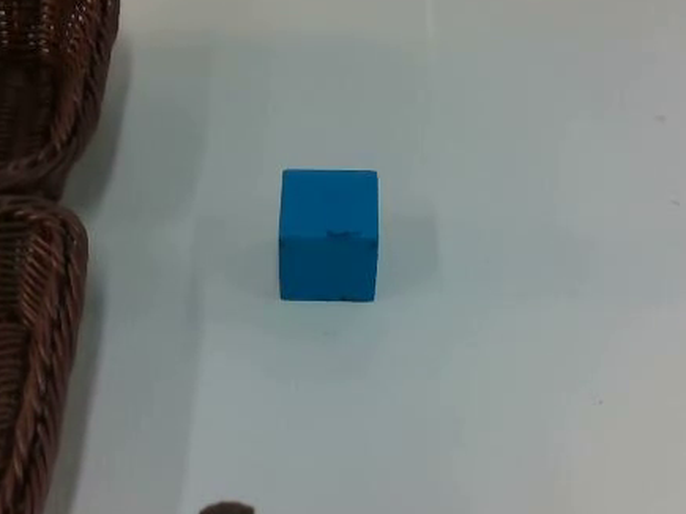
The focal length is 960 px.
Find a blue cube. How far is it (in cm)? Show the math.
Location: (327, 207)
Endpoints: (328, 171), (328, 300)
Span in pixels = 300 - 171 = 129 px
True span ≈ 6.6 cm
Depth = focal length × true span / span in pixels = 960 × 6.6 / 129 = 49.1 cm
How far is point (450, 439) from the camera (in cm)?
44.5
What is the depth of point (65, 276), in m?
0.42
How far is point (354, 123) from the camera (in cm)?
59.1
